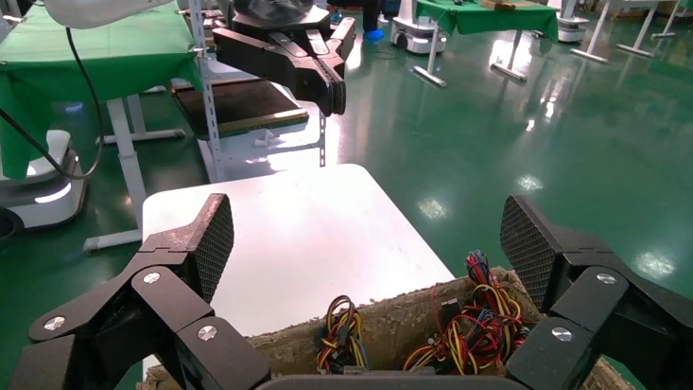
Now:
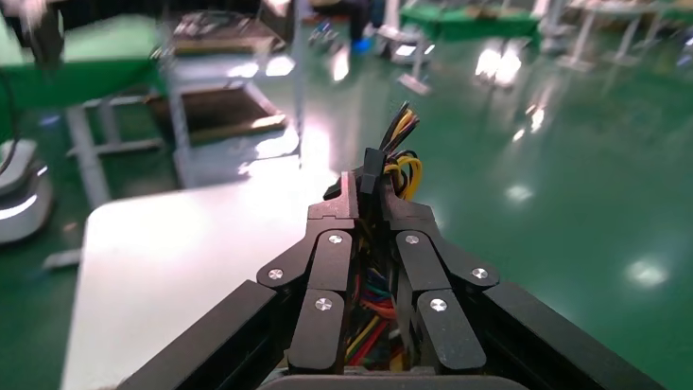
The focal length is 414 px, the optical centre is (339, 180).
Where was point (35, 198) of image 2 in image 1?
[72, 184]
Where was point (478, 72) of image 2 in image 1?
[492, 63]
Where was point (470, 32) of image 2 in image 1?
[485, 24]
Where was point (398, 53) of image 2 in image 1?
[412, 44]
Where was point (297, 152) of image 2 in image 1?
[319, 145]
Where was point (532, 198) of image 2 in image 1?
[541, 189]
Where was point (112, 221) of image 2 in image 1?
[163, 208]
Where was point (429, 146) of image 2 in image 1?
[443, 137]
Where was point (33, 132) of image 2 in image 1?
[62, 120]
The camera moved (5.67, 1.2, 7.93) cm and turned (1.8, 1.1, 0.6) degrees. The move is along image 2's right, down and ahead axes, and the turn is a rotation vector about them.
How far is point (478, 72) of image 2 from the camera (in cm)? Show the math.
In image 1: (492, 63)
Lens distortion: small
With the camera's turn undone = (492, 63) rotated by (-1.8, -1.1, -0.6) degrees = (481, 76)
Parallax in y = 76 − 72 = 4 px, too small to triangulate
Estimated depth ≈ 436.5 cm
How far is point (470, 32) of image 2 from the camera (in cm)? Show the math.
In image 1: (485, 24)
Lens distortion: small
With the camera's turn undone = (485, 24) rotated by (-1.8, -1.1, -0.6) degrees = (473, 38)
Parallax in y = 38 − 32 = 6 px, too small to triangulate
Estimated depth ≈ 357.2 cm
